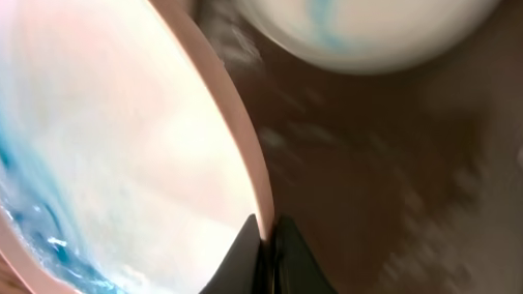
Q: Of left or right, which half of the picture lacks the part of the white plate located at x=97, y=129?
1) left
2) right
A: 2
Q: If this photo were printed on thin paper, held up to a light and viewed from the back, on which side would the dark brown tray located at x=428, y=150 be: right or left?
1) left
2) right
A: 1
Q: To move the white plate located at x=97, y=129 toward the frame edge it is already nearest, should the wrist yaw left or right?
1) left
2) right
A: 2
